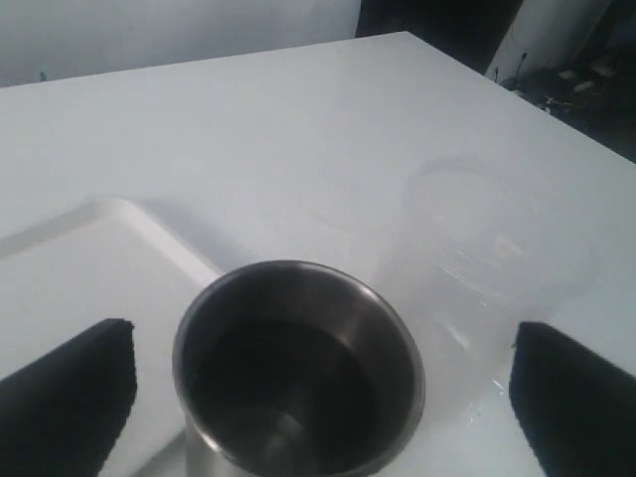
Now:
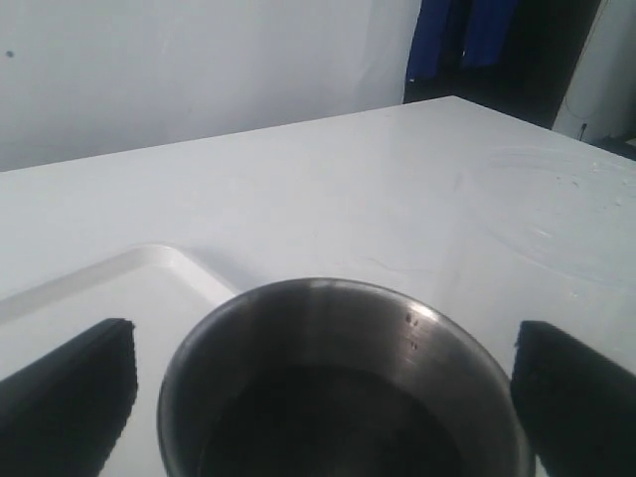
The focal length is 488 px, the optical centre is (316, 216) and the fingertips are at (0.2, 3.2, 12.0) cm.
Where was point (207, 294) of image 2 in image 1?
[165, 251]
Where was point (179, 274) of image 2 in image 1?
[137, 229]
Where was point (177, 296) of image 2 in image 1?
[136, 252]
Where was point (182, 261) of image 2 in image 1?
[139, 216]
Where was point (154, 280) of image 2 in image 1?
[113, 234]
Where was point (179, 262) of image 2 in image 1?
[136, 217]
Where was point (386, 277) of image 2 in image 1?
[333, 237]
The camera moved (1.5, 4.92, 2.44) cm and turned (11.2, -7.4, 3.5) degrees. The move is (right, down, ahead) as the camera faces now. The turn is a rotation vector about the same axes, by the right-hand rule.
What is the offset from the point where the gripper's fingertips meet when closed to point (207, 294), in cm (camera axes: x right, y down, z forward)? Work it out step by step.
Same point in image 1: (165, 251)
Lens distortion: small
Corrected for the turn = (165, 251) rotated by (-11.2, 7.4, -3.5) degrees = (233, 354)
Parallax in y = 354 - 294 = 60 px
Pixels from centre = 354 - 216 = 138 px
Depth = (focal length × move down - pixels from centre × move ahead) / parallax = (488 × 4.92 - 138 × 2.44) / 60 = (2400.96 - 336.72) / 60 = 2064.24 / 60 = 34.4 cm
Right of the camera = (x - centre x) × depth / focal length = (207 - 316) × 34.4 / 488 = -7.7 cm
Down from the camera = (y - centre y) × depth / focal length = (294 - 216) × 34.4 / 488 = 5.5 cm
Offset = (right, down, depth) - fingertips = (-7.7, 5.5, 34.4) - (0.2, 3.2, 12.0) = (-7.9, 2.3, 22.4) cm
Between the fingers? no
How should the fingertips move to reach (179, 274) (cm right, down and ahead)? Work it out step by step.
Same point in image 1: (137, 229)
Lens distortion: small
Corrected for the turn = (137, 229) rotated by (-11.2, 7.4, -3.5) degrees = (206, 333)
Parallax in y = 333 - 274 = 59 px
Pixels from centre = 333 - 216 = 117 px
Depth = (focal length × move down - pixels from centre × move ahead) / parallax = (488 × 4.92 - 117 × 2.44) / 59 = (2400.96 - 285.48) / 59 = 2115.48 / 59 = 35.9 cm
Right of the camera = (x - centre x) × depth / focal length = (179 - 316) × 35.9 / 488 = -10.1 cm
Down from the camera = (y - centre y) × depth / focal length = (274 - 216) × 35.9 / 488 = 4.3 cm
Offset = (right, down, depth) - fingertips = (-10.1, 4.3, 35.9) - (0.2, 3.2, 12.0) = (-10.3, 1.1, 23.9) cm
Between the fingers? no
